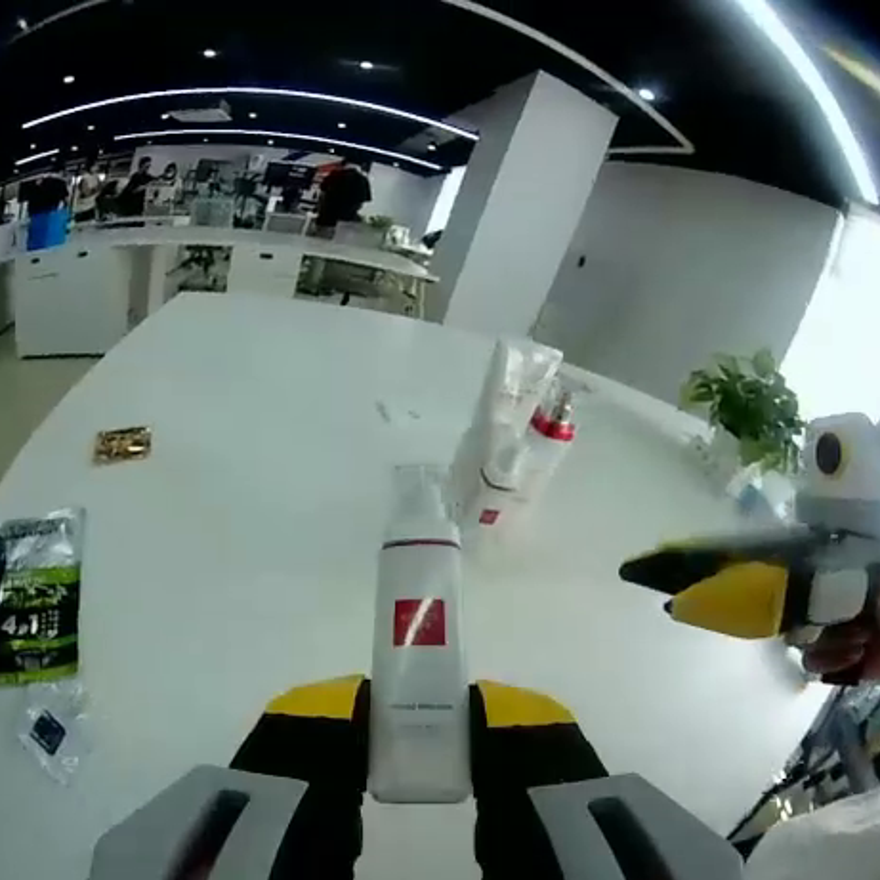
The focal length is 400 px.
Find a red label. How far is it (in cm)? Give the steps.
Pixel: (417, 615)
Edges: (394, 622), (445, 622)
Span in the image = 445 − 394 = 51 px
True span ≈ 1.4 cm
Depth = focal length × true span ÷ span in the image = 400 × 1.4 ÷ 51 = 11.0 cm
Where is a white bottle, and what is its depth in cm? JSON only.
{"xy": [420, 688], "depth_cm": 9.6}
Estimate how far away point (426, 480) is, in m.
0.155
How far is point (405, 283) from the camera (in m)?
3.182
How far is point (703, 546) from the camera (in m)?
0.160
